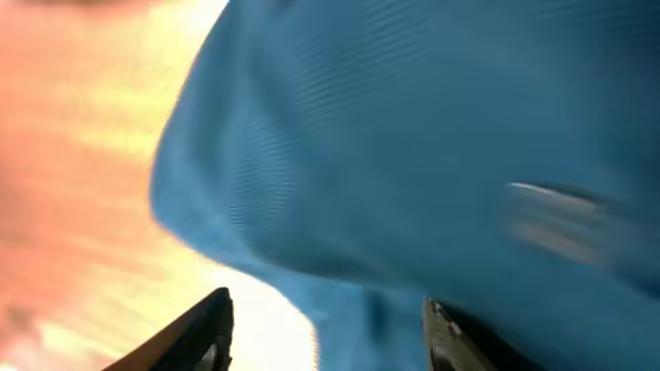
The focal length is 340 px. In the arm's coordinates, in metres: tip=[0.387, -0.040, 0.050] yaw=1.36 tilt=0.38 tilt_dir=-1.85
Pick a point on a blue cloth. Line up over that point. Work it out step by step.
Blue cloth: at (367, 109)
Where the gripper would land: (373, 221)
Error right in the image ~ -0.005 m
Error up in the image ~ 0.045 m
Image right, in the arm's axes = (cos(yaw), sin(yaw)) = (cos(1.36), sin(1.36)) = (0.209, 0.978)
Image up, in the arm's axes = (-sin(yaw), cos(yaw)) = (-0.978, 0.209)
Move = error right * image right + error up * image up = -0.005 * (0.209, 0.978) + 0.045 * (-0.978, 0.209) = (-0.045, 0.005) m
Target = tip + move = (0.387, -0.040) + (-0.045, 0.005) = (0.342, -0.035) m
Length of the move = sqrt((-0.045)**2 + 0.005**2) = 0.045 m
Lined up before moving (within 0.02 m)? 0.045 >= 0.02, so no
